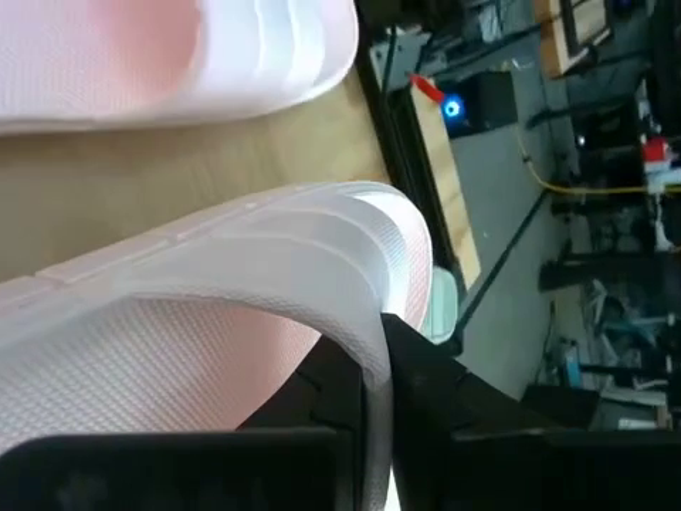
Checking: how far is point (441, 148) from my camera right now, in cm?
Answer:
About 67.0 centimetres.
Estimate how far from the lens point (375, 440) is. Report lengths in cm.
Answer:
Its depth is about 7.9 centimetres.
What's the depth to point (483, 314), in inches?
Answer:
Point (483, 314) sits about 115.2 inches away.
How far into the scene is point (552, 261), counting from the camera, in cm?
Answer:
410.6 centimetres from the camera.
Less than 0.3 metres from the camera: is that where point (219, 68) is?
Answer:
Yes.
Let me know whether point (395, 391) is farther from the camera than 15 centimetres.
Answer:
No.
